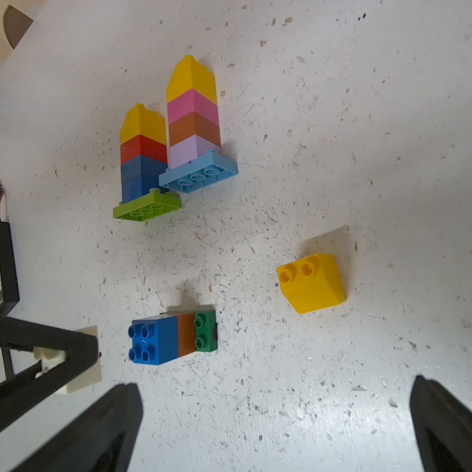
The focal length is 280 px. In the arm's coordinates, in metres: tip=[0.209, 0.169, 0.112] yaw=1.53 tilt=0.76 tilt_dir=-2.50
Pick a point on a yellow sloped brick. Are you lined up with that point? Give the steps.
Yellow sloped brick: at (313, 285)
Where the gripper would land if lowered vertically: (356, 339)
Error right in the picture ≈ -0.017 m
Error up in the picture ≈ 0.033 m
Picture right, in the arm's axes = (cos(yaw), sin(yaw)) = (cos(1.53), sin(1.53)) = (0.041, 0.999)
Picture up, in the arm's axes = (-sin(yaw), cos(yaw)) = (-0.999, 0.041)
Move = error right * picture right + error up * picture up = -0.017 * (0.041, 0.999) + 0.033 * (-0.999, 0.041) = (-0.034, -0.016) m
Goal = tip + move = (0.209, 0.169) + (-0.034, -0.016) = (0.175, 0.153) m
Length of the move = sqrt((-0.034)^2 + (-0.016)^2) = 0.038 m
Lined up (within 0.02 m)? 0.038 >= 0.02, so no
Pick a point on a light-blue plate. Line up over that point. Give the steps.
Light-blue plate: at (199, 174)
Where the gripper would land if lowered vertically: (356, 339)
Error right in the picture ≈ -0.121 m
Error up in the picture ≈ 0.117 m
Picture right, in the arm's axes = (cos(yaw), sin(yaw)) = (cos(1.53), sin(1.53)) = (0.041, 0.999)
Picture up, in the arm's axes = (-sin(yaw), cos(yaw)) = (-0.999, 0.041)
Move = error right * picture right + error up * picture up = -0.121 * (0.041, 0.999) + 0.117 * (-0.999, 0.041) = (-0.122, -0.116) m
Goal = tip + move = (0.209, 0.169) + (-0.122, -0.116) = (0.087, 0.053) m
Length of the move = sqrt((-0.122)^2 + (-0.116)^2) = 0.168 m
Lined up to begin with (within 0.02 m)? 0.168 >= 0.02, so no
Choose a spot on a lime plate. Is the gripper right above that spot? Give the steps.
Lime plate: at (145, 208)
Where the gripper would land if lowered vertically: (356, 339)
Error right in the picture ≈ -0.188 m
Error up in the picture ≈ 0.096 m
Picture right, in the arm's axes = (cos(yaw), sin(yaw)) = (cos(1.53), sin(1.53)) = (0.041, 0.999)
Picture up, in the arm's axes = (-sin(yaw), cos(yaw)) = (-0.999, 0.041)
Move = error right * picture right + error up * picture up = -0.188 * (0.041, 0.999) + 0.096 * (-0.999, 0.041) = (-0.104, -0.184) m
Goal = tip + move = (0.209, 0.169) + (-0.104, -0.184) = (0.105, -0.015) m
Length of the move = sqrt((-0.104)^2 + (-0.184)^2) = 0.211 m
Lined up (within 0.02 m)? 0.211 >= 0.02, so no
